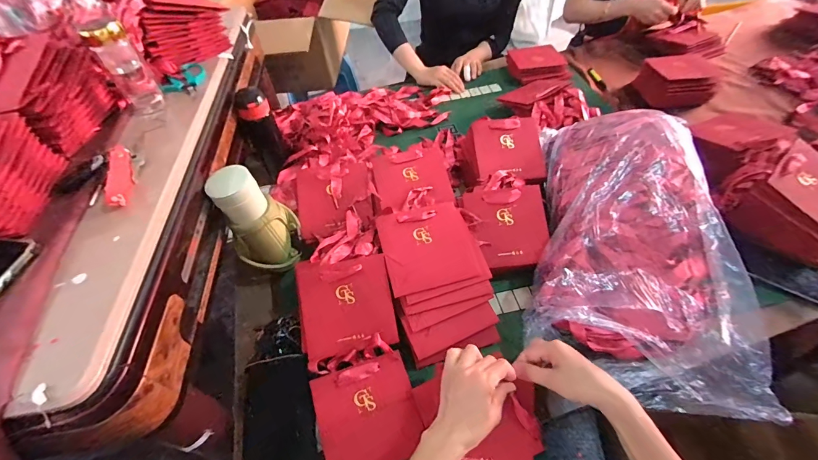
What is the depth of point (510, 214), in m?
0.623
